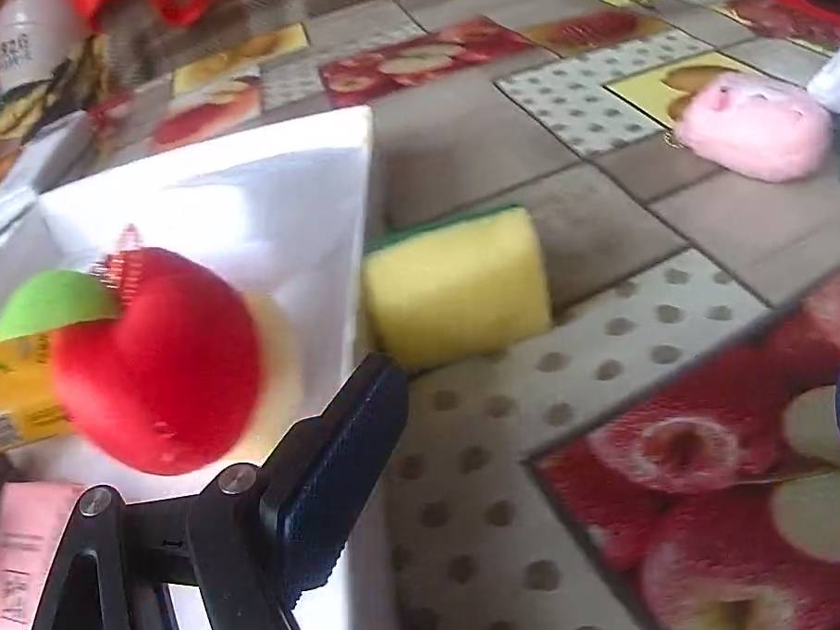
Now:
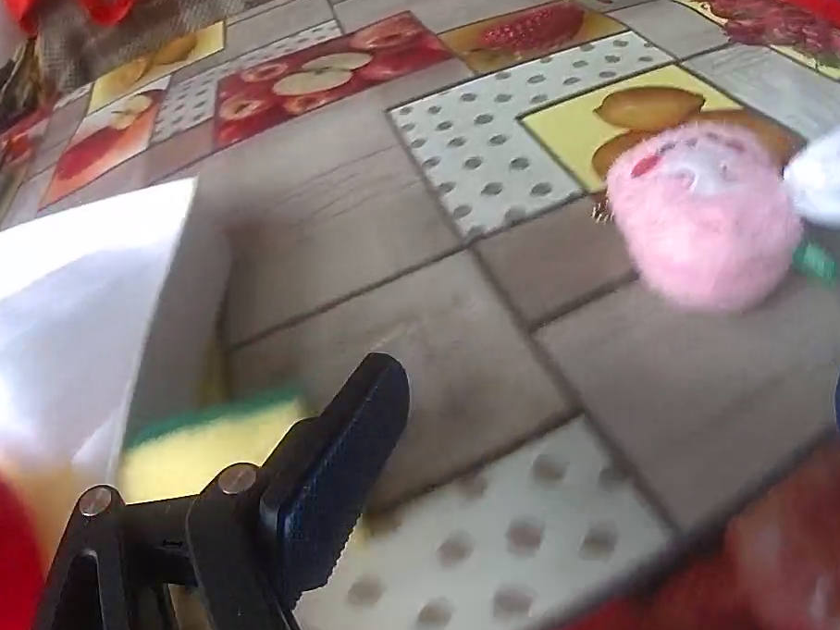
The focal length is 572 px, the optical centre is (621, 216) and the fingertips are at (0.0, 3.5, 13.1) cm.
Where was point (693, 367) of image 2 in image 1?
[763, 219]
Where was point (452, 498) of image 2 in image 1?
[611, 298]
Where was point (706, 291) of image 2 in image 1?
[768, 165]
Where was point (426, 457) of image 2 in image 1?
[588, 277]
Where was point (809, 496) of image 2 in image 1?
out of view
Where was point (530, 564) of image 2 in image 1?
[673, 332]
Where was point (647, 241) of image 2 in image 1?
[721, 138]
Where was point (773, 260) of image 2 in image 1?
[811, 145]
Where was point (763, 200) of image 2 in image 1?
[803, 107]
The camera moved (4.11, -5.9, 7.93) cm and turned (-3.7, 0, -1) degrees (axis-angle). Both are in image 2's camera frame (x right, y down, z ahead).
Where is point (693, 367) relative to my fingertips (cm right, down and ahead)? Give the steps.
In image 1: (763, 219)
Lens distortion: small
Corrected for the turn = (763, 219) rotated by (3.7, 0, 1) degrees = (763, 185)
Parallax in y = 185 − 367 = -182 px
Pixels from centre = 185 − 216 = -31 px
Depth = (focal length × move down − pixels from centre × move ahead) ÷ parallax = (572 × (-5.9) − (-31) × 7.93) ÷ (-182) = (-3374.8 − (-245.83)) ÷ (-182) = -3128.97 ÷ (-182) = 17.2 cm
Right of the camera ≈ 2.2 cm
Down from the camera ≈ 4.7 cm
Offset = (right, down, depth) − fingertips = (2.2, 4.7, 17.2) − (0.0, 3.5, 13.1) = (2.2, 1.2, 4.1) cm
Between the fingers? no
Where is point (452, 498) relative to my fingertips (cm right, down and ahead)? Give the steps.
In image 1: (611, 298)
Lens distortion: too large to triangulate
Depth by eye ≈ 13.5 cm
Right of the camera ≈ -4.5 cm
Down from the camera ≈ 7.5 cm
Offset = (right, down, depth) − fingertips = (-4.5, 7.5, 13.5) − (0.0, 3.5, 13.1) = (-4.5, 4.0, 0.4) cm
Between the fingers? no
